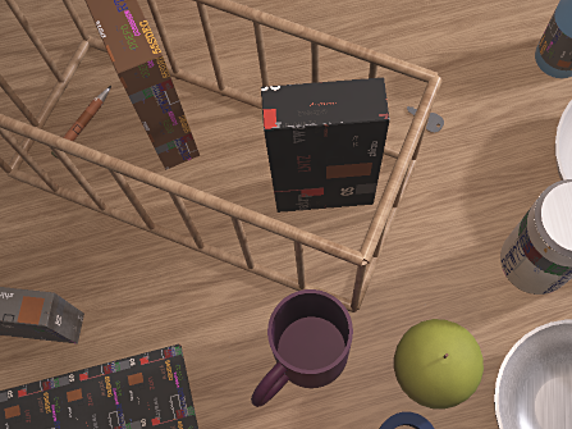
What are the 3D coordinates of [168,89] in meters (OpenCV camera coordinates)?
(-0.094, -0.101, 0.592)

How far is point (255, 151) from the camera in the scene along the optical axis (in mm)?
716

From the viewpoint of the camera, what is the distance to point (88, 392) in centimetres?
63.2

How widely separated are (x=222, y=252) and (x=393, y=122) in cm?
21.5

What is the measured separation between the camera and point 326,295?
0.57 meters

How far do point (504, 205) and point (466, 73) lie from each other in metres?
0.15

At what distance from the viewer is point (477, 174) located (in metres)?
0.70

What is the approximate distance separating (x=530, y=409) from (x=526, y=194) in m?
0.20

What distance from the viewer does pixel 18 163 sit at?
28.04 inches

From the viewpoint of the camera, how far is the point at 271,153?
567 mm

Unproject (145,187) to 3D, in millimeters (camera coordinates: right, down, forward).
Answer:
(-135, -26, 708)

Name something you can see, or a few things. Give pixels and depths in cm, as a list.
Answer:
- pen (86, 117): 72.6 cm
- mug (306, 342): 64.4 cm

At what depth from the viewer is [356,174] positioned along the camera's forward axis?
2.033ft

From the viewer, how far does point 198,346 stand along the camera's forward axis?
25.66 inches
